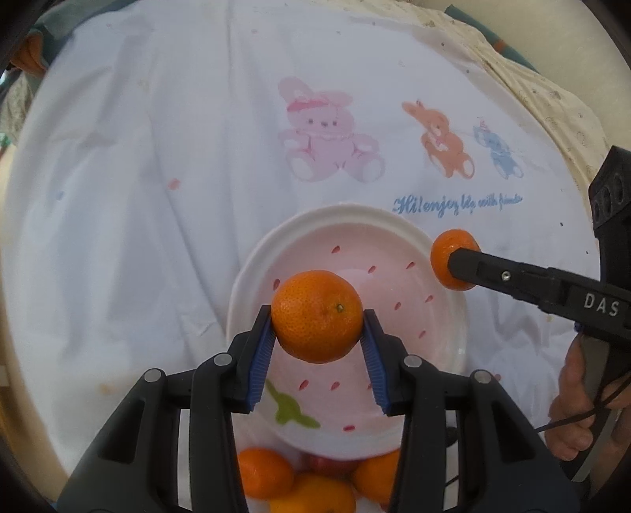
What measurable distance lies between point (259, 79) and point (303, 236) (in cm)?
21.2

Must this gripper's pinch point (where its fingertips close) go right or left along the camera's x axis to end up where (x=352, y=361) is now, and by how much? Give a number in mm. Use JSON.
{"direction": "right", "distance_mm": 28}

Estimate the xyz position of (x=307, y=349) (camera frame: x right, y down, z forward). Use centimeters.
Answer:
(-0.4, 4.0, 9.6)

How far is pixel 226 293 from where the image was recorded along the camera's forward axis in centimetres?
16.3

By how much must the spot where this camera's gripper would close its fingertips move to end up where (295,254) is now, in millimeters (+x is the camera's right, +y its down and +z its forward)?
(-16, -34, 53)

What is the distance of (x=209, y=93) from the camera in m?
0.206

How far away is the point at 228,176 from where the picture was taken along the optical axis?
191 millimetres

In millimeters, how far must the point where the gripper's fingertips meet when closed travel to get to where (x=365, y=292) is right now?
81

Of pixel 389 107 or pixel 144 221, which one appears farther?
pixel 389 107

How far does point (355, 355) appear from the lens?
0.590 ft

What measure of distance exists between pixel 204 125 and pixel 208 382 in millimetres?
226

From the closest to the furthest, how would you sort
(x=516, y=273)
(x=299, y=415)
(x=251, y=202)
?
(x=516, y=273) → (x=299, y=415) → (x=251, y=202)

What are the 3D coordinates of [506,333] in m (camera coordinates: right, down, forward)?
(0.229, 0.096, 0.215)

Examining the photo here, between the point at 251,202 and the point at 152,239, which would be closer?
the point at 152,239

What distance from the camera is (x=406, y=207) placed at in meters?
0.231

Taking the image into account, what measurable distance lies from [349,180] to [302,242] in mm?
86

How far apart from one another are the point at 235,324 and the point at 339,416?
104 mm

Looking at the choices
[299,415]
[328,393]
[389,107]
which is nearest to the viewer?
[299,415]

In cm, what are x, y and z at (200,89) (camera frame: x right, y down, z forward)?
(-13.0, -18.3, 20.4)

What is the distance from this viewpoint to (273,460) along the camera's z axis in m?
0.114

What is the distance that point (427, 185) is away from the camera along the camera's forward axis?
24.7 centimetres

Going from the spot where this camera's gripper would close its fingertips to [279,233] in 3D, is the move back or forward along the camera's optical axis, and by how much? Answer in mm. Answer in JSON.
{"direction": "forward", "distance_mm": 42}

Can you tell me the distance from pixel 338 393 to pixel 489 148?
432 mm

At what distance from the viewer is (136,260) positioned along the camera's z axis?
13.9 cm

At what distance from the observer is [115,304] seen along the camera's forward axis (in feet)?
0.403

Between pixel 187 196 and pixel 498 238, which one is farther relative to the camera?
pixel 498 238

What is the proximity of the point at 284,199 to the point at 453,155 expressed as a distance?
245mm
